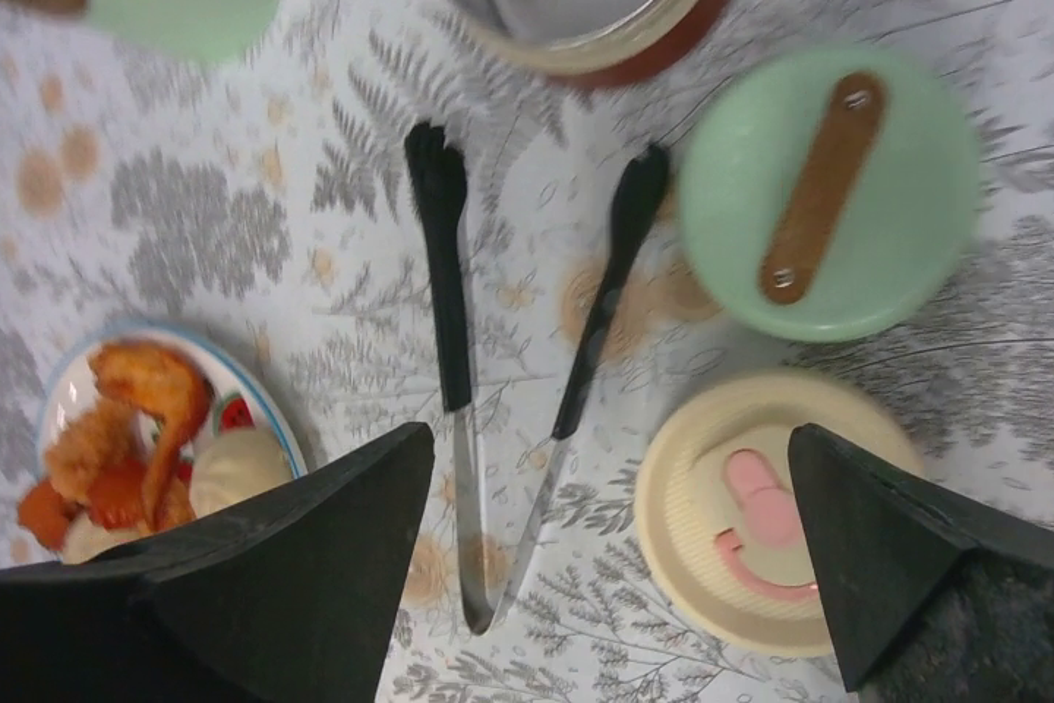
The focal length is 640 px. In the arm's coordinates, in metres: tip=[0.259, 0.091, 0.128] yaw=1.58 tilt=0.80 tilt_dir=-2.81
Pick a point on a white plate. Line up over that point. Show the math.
White plate: pixel (70, 388)
Going straight down, the gripper lands at: (707, 366)
Error right in the picture: about -0.370 m
Error up in the picture: about -0.025 m
Picture right, in the arm's axes = (cos(yaw), sin(yaw)) = (cos(1.58), sin(1.58)) = (-0.009, 1.000)
Picture up, in the arm's axes = (-sin(yaw), cos(yaw)) = (-1.000, -0.009)
Move = error right * picture right + error up * picture up = -0.370 * (-0.009, 1.000) + (-0.025) * (-1.000, -0.009) = (0.028, -0.370) m
Target = tip + move = (0.259, 0.091) + (0.028, -0.370) = (0.287, -0.279) m
Distance to move = sqrt(0.028^2 + (-0.370)^2) = 0.371 m
Lined up already (within 0.02 m)? 0.371 >= 0.02, so no
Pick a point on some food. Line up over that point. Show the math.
Food: pixel (243, 469)
Going straight down, the gripper lands at: (707, 366)
Error right in the picture: about -0.214 m
Error up in the picture: about -0.052 m
Picture right, in the arm's axes = (cos(yaw), sin(yaw)) = (cos(1.58), sin(1.58)) = (-0.009, 1.000)
Picture up, in the arm's axes = (-sin(yaw), cos(yaw)) = (-1.000, -0.009)
Move = error right * picture right + error up * picture up = -0.214 * (-0.009, 1.000) + (-0.052) * (-1.000, -0.009) = (0.054, -0.214) m
Target = tip + move = (0.259, 0.091) + (0.054, -0.214) = (0.313, -0.123) m
Distance to move = sqrt(0.054^2 + (-0.214)^2) = 0.221 m
Lined up already (within 0.02 m)? 0.221 >= 0.02, so no
